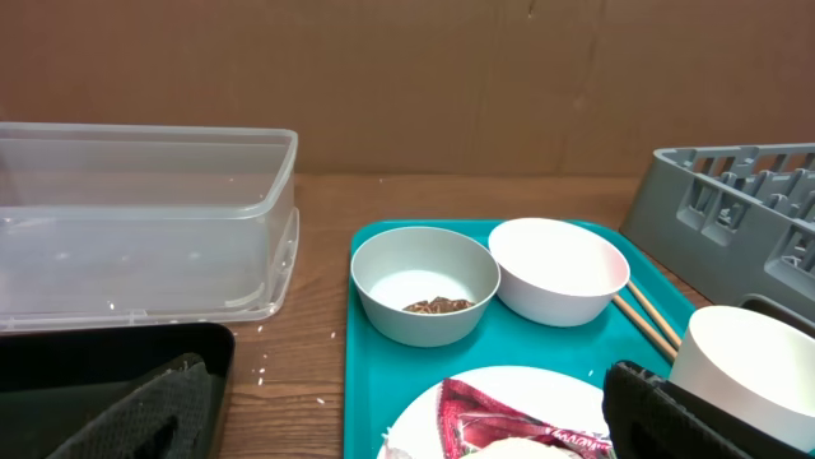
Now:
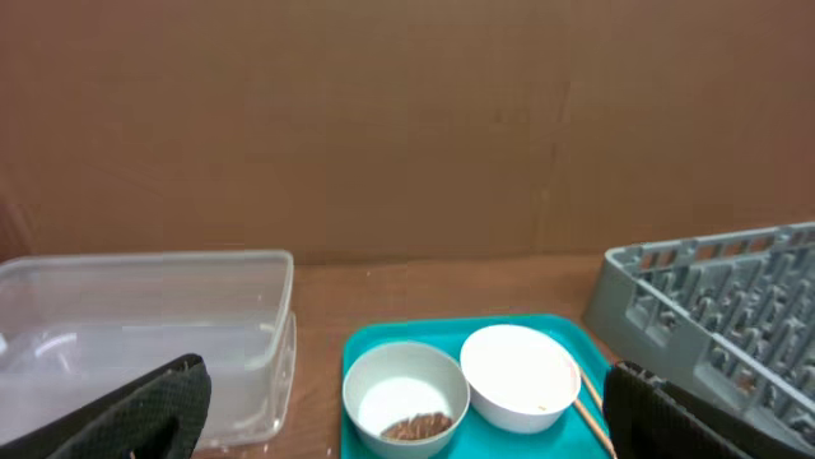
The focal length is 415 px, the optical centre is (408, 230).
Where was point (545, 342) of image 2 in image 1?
[584, 234]
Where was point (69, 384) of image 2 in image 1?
[25, 224]
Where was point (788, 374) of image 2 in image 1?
out of view
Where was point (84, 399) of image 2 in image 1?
[45, 246]
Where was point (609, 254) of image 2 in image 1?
[658, 153]
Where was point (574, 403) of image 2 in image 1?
[617, 300]
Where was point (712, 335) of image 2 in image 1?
[793, 221]
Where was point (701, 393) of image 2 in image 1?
[771, 290]
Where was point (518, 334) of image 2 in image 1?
[553, 226]
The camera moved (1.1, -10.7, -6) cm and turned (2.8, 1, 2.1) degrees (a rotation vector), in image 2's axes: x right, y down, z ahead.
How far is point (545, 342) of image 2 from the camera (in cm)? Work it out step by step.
In image 1: (584, 234)
Lens distortion: small
Corrected for the turn = (584, 234) rotated by (-2.8, -1, -2.1) degrees = (576, 248)
Parallax in y = 248 - 342 = -94 px
Pixels from centre = 248 - 230 = 18 px
Depth = (focal length × move down - pixels from centre × move ahead) / parallax = (415 × (-10.7) - 18 × (-6)) / (-94) = (-4440.5 - (-108)) / (-94) = -4332.5 / (-94) = 46.1 cm
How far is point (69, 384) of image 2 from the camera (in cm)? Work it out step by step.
In image 1: (25, 224)
Lens distortion: small
Corrected for the turn = (25, 224) rotated by (-2.8, -1, -2.1) degrees = (11, 259)
Parallax in y = 259 - 384 = -125 px
Pixels from centre = 259 - 230 = 29 px
Depth = (focal length × move down - pixels from centre × move ahead) / parallax = (415 × (-10.7) - 29 × (-6)) / (-125) = (-4440.5 - (-174)) / (-125) = -4266.5 / (-125) = 34.1 cm
